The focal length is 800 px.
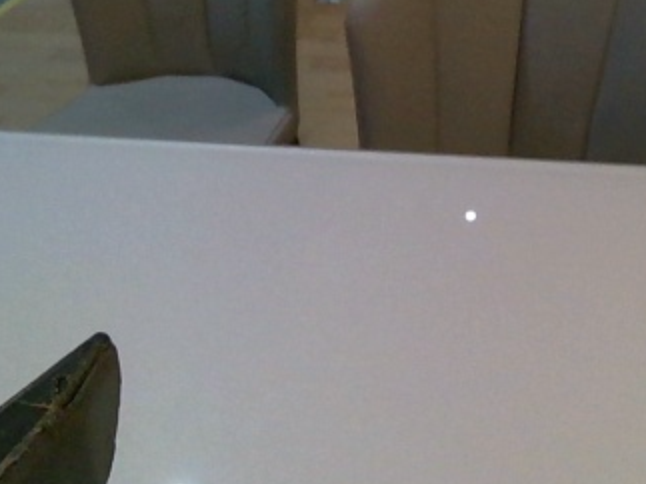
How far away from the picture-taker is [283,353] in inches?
23.90

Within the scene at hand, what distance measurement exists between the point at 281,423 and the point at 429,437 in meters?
0.100

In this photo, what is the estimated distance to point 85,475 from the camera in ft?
0.306

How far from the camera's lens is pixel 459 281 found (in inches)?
26.17

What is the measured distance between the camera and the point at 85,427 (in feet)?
0.301

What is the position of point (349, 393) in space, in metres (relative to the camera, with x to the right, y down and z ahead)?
(0.019, 0.106, 0.568)

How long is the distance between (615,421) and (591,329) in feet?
0.304

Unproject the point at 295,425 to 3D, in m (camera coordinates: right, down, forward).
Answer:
(-0.018, 0.122, 0.546)

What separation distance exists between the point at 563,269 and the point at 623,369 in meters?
0.119

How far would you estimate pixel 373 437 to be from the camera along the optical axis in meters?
0.534

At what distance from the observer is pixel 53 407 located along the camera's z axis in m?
0.087

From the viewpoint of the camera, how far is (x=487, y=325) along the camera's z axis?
2.032 feet

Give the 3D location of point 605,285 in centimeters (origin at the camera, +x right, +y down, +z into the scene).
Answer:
(23.4, 3.6, 64.8)

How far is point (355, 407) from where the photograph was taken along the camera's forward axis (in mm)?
557

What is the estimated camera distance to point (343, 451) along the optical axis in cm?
52.5
